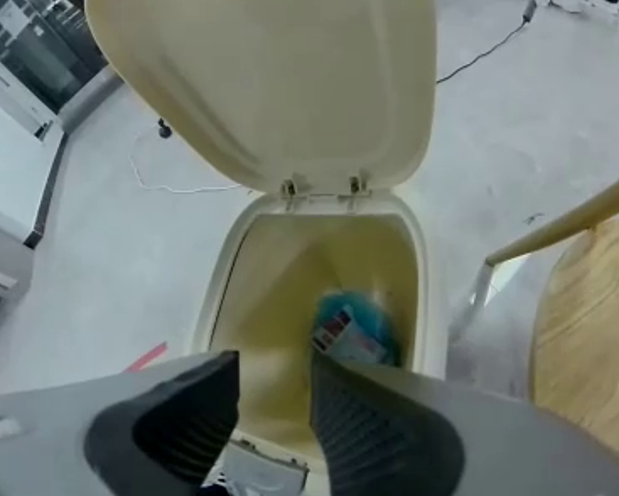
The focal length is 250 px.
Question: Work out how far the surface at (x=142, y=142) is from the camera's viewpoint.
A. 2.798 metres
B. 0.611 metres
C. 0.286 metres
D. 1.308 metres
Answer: D

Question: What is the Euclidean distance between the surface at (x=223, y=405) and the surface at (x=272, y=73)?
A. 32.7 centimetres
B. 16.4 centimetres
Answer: B

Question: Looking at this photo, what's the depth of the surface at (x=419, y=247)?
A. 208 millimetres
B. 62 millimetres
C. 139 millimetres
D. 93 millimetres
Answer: A

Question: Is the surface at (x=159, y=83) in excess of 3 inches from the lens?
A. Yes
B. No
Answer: A

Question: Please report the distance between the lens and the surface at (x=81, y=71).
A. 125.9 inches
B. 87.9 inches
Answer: B

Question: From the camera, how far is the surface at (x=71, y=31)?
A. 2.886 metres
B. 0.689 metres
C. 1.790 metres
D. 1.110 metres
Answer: C

